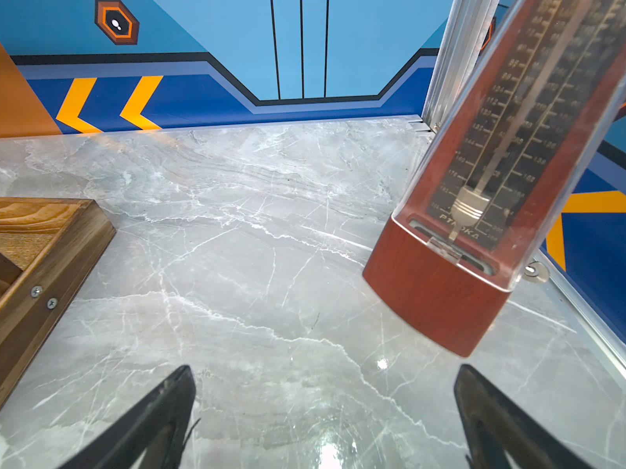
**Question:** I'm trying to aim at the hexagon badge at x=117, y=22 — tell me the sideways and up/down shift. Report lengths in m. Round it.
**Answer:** Left by 0.26 m; up by 0.16 m.

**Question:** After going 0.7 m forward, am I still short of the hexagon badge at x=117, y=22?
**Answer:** Nope.

